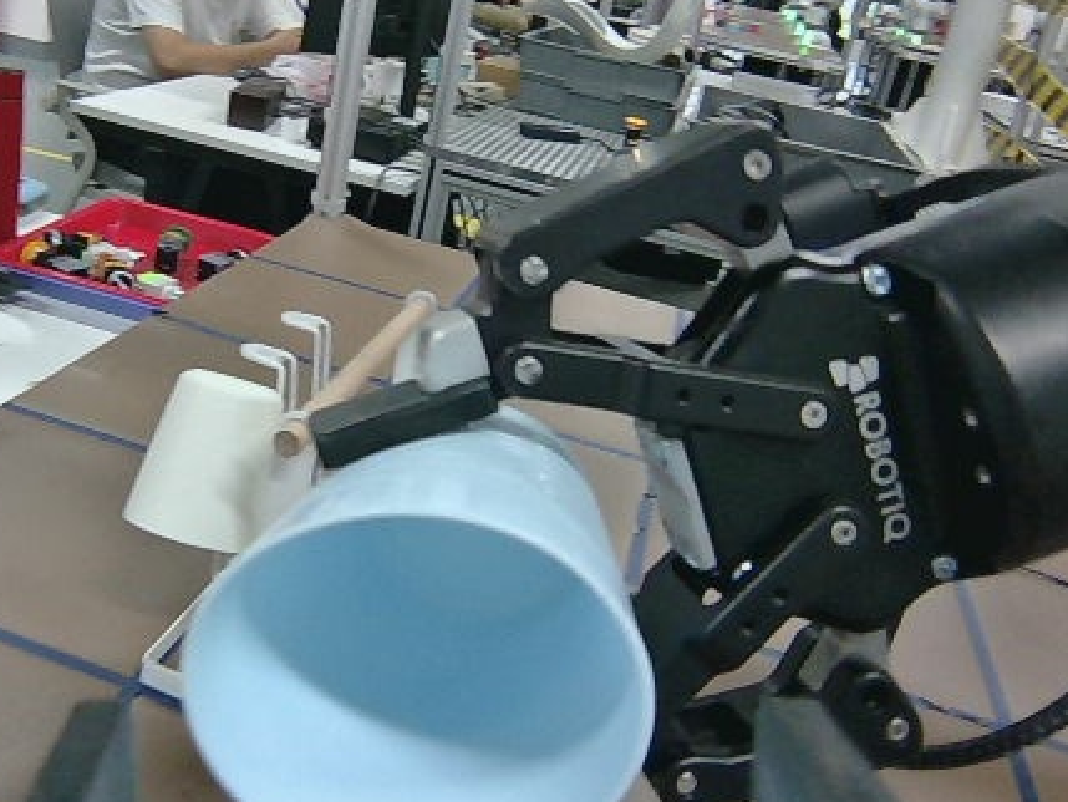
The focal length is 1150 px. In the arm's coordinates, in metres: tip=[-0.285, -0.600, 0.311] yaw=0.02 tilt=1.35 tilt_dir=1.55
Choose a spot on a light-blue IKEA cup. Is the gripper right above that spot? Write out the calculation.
Light-blue IKEA cup: pixel (419, 681)
Where the gripper would land: below the picture
Error right in the picture: about 0.006 m
Error up in the picture: about 0.070 m
Picture right, in the arm's axes = (cos(yaw), sin(yaw)) = (cos(0.02), sin(0.02)) = (1.000, 0.020)
Picture up, in the arm's axes = (-sin(yaw), cos(yaw)) = (-0.020, 1.000)
Move = error right * picture right + error up * picture up = 0.006 * (1.000, 0.020) + 0.070 * (-0.020, 1.000) = (0.005, 0.070) m
New position = tip + move = (-0.285, -0.600) + (0.005, 0.070) = (-0.280, -0.530) m
Distance to move = sqrt(0.005^2 + 0.070^2) = 0.070 m
Lined up (within 0.02 m)? 0.070 >= 0.02, so no
